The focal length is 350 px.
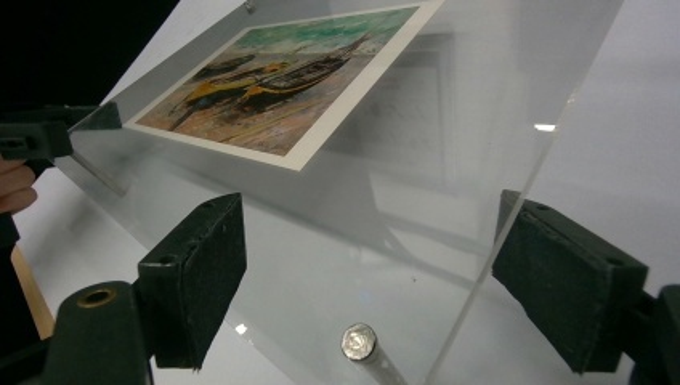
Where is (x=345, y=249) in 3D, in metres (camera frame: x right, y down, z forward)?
(0.003, 0.026, 0.164)

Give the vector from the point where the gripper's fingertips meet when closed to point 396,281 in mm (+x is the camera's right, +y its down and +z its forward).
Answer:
(15, 28, 32)

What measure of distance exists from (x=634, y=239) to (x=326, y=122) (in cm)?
11.5

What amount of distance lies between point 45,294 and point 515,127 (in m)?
0.37

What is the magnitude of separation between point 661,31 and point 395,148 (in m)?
0.11

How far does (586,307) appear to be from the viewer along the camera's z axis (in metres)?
0.07

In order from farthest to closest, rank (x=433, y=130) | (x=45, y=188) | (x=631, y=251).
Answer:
(x=45, y=188), (x=433, y=130), (x=631, y=251)

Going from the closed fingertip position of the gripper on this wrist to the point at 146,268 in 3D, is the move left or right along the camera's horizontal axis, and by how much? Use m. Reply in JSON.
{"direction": "left", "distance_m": 0.045}

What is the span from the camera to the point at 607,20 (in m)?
0.15

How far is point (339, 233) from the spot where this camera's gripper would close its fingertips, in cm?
6.0

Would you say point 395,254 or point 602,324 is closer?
point 602,324

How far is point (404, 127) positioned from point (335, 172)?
0.144ft

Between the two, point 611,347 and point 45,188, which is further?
point 45,188

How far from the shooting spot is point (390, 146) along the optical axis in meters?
0.18

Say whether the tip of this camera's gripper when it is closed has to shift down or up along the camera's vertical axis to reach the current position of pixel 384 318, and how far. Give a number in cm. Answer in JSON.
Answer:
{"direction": "down", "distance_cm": 4.2}

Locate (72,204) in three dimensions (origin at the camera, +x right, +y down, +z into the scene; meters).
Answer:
(-0.274, 0.011, 0.356)

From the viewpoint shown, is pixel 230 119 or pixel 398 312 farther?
pixel 230 119

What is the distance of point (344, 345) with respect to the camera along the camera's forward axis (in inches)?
2.87

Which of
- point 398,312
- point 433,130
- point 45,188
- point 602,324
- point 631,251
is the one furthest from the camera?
point 45,188

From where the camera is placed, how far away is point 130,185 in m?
0.31

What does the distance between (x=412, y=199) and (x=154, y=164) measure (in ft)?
0.81

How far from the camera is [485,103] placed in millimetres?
163

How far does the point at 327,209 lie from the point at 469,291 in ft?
0.27

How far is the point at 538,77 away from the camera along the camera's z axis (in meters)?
0.15

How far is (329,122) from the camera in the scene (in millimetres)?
145

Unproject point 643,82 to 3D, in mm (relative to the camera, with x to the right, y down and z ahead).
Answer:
(116, -42, 131)

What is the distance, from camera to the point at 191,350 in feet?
0.22
